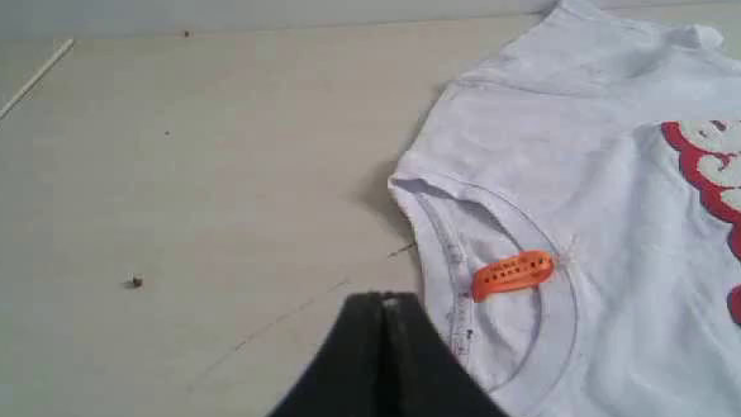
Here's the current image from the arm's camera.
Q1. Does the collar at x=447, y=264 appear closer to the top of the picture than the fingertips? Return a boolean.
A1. true

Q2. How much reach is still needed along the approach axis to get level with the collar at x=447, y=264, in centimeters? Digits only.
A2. 23.0

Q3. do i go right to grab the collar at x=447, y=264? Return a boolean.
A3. true

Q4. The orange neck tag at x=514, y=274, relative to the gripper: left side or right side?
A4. right

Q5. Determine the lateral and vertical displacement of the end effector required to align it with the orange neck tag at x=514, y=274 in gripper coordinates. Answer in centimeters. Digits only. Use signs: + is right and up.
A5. (7.7, -10.4)

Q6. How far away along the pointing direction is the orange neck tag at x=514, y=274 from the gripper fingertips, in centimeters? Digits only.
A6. 20.8

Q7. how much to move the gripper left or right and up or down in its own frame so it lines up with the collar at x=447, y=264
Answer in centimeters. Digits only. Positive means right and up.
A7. (4.2, -11.0)

